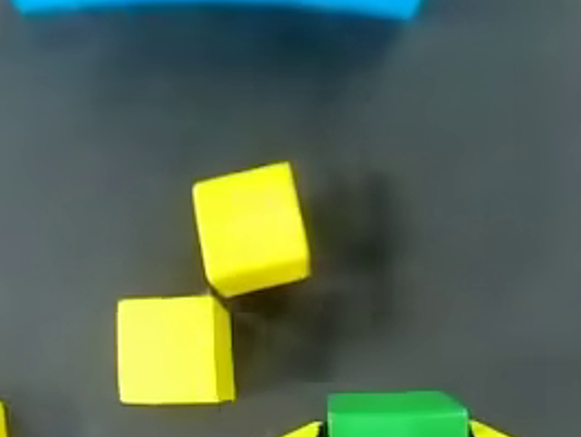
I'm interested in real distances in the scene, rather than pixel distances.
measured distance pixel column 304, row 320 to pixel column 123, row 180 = 86 millimeters
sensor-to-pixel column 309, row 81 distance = 177 millimeters
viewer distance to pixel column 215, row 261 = 131 millimeters
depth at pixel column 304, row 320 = 148 millimeters
